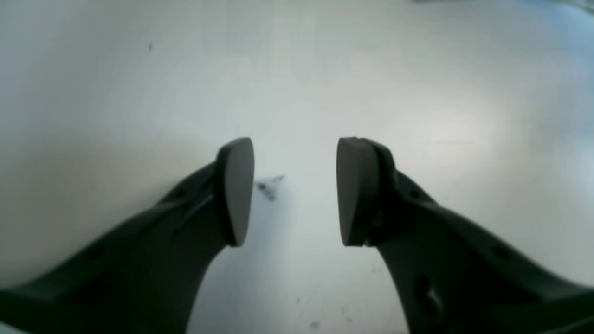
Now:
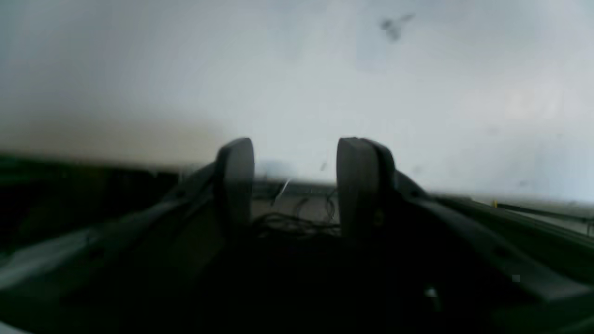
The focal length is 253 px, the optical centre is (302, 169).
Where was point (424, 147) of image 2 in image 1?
[316, 305]
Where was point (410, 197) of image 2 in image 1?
on the gripper
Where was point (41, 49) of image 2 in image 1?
out of view
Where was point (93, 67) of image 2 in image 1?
out of view
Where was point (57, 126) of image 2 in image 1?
out of view
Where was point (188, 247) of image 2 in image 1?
on the gripper
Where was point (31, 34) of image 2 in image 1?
out of view
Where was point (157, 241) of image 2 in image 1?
on the gripper
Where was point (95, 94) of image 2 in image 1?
out of view
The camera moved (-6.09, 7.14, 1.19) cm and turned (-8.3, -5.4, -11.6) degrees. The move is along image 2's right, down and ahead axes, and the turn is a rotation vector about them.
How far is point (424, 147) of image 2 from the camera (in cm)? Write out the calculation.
Match in image 1: (316, 305)
Lens distortion: small
Without the rotation = (316, 305) rotated by (8.3, 5.4, 11.6) degrees = (316, 264)
Parallax in y = 264 - 147 = 117 px
Pixels from centre = 264 - 169 = 95 px
Depth = (focal length × move down - pixels from centre × move ahead) / parallax = (253 × 7.14 - 95 × 1.19) / 117 = (1806.42 - 113.05) / 117 = 1693.37 / 117 = 14.5 cm
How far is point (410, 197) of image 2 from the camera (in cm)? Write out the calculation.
Match in image 1: it moves with the camera, so can't triangulate
Depth by eye ≈ 7.7 cm
